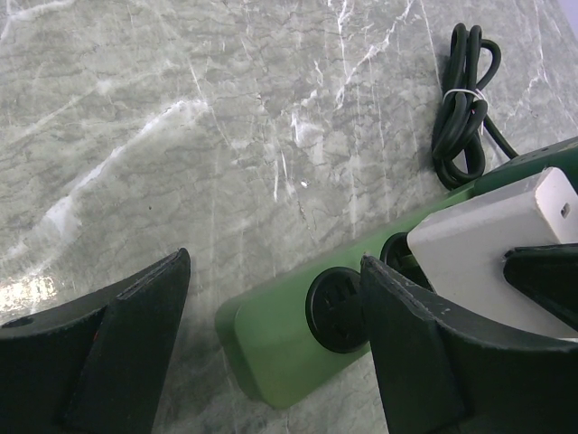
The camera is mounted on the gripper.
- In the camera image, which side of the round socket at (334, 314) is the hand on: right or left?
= left
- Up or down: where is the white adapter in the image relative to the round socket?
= up
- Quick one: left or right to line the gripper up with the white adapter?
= right
